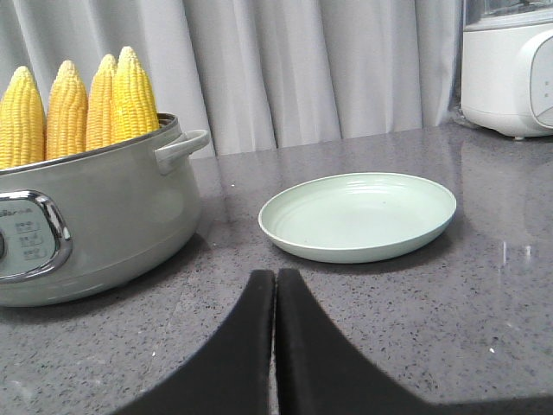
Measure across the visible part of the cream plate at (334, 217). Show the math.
True size ≈ 18.7 cm
Opposite edges: (258, 217), (451, 217)
Apparent size = 451 − 258 = 193 px
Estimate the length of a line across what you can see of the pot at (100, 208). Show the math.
True size ≈ 12.1 cm
Opposite edges: (81, 153), (126, 281)
Apparent size = √((126 − 81)² + (281 − 153)²) = 136 px
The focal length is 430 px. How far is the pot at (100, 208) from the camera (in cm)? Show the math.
Distance from the camera = focal length × true size / apparent size = 430 × 12.1 / 136 = 38.3 cm
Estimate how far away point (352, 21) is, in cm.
77.5
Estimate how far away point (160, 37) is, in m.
0.778
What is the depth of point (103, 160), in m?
0.356
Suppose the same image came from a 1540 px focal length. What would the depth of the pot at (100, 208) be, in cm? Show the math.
Distance from the camera = focal length × true size / apparent size = 1540 × 12.1 / 136 = 137.0 cm
